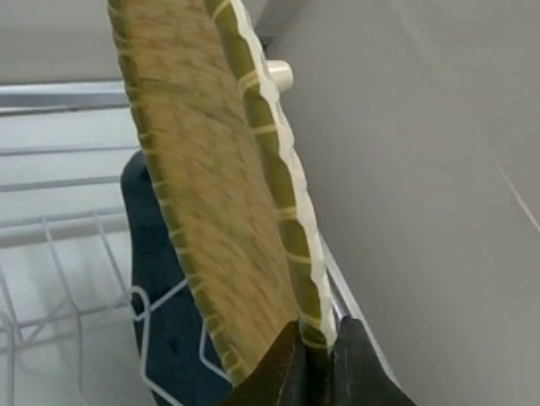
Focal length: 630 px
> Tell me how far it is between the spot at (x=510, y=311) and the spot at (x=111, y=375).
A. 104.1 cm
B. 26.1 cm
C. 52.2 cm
B. 26.1 cm
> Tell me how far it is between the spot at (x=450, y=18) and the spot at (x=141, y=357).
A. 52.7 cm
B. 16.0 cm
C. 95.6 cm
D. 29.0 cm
D. 29.0 cm
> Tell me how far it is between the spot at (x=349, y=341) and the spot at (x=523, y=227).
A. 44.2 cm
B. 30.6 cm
B. 30.6 cm
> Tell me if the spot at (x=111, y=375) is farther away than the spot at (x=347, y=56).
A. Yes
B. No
B. No
